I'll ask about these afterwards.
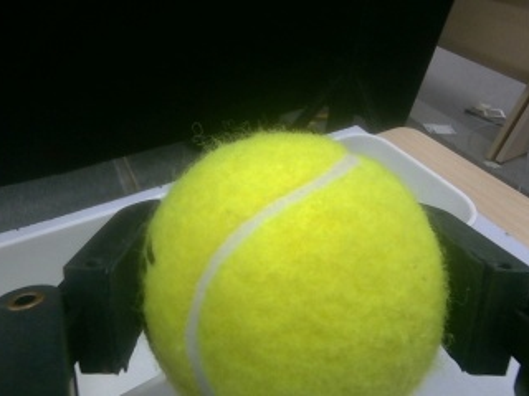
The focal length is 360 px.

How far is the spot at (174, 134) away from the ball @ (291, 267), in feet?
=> 4.2 feet.
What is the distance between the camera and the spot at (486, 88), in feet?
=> 7.1 feet.
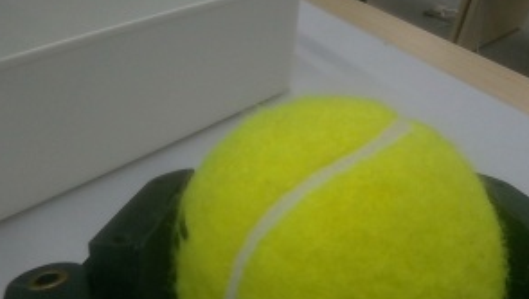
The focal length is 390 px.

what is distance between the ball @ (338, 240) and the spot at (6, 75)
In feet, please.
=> 0.6 feet.
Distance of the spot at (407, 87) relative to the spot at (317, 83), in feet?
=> 0.3 feet.
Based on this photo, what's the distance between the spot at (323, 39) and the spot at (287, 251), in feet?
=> 1.2 feet.
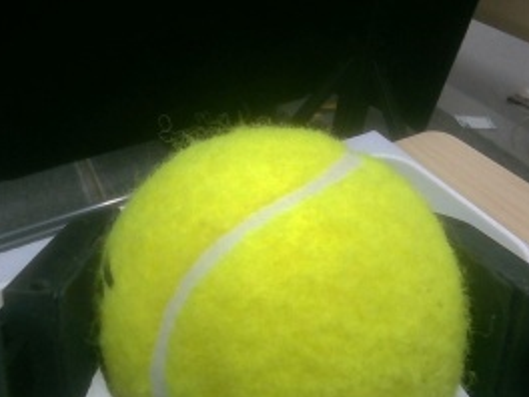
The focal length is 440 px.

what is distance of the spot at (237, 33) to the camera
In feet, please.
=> 3.8 feet.
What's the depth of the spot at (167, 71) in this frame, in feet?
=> 3.7 feet.
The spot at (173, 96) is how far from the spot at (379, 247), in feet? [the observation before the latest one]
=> 0.7 feet.
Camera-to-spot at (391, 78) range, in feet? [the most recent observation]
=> 4.6 feet.
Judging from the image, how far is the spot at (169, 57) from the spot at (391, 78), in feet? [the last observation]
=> 2.3 feet.
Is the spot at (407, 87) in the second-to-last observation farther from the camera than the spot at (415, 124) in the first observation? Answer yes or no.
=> No.
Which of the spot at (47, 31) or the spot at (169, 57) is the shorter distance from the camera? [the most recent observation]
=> The spot at (47, 31).
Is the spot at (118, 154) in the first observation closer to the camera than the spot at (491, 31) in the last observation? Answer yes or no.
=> Yes.
